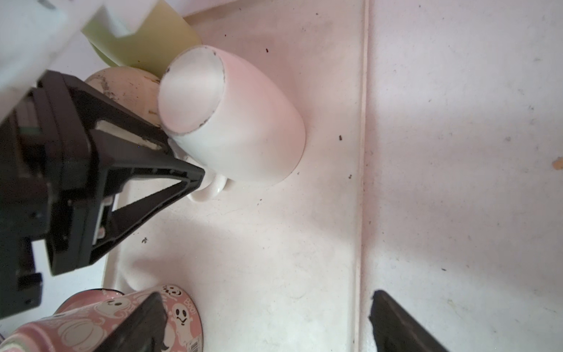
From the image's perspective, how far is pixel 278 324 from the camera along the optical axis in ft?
0.66

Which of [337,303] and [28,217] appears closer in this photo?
[28,217]

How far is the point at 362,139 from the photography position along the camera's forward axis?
19.4 cm

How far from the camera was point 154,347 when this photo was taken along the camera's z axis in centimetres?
8.4

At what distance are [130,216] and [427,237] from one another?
19.1 centimetres

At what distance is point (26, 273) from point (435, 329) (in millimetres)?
219

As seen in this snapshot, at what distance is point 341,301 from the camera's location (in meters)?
0.19

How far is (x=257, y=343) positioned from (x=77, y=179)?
0.18 metres

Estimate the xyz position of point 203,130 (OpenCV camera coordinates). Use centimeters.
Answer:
(-4.4, -2.3, 13.1)

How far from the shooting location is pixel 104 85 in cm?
19.0

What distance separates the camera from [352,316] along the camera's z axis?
18.2cm

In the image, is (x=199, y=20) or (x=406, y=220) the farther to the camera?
(x=199, y=20)

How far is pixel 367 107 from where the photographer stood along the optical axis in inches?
7.86

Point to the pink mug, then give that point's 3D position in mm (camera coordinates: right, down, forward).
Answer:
(60, 329), at (-136, 88, 143)

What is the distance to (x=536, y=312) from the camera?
0.500 ft

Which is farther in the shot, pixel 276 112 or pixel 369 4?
pixel 369 4

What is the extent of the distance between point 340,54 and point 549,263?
18.7 cm

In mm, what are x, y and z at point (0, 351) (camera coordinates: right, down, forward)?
(-171, 100, 140)
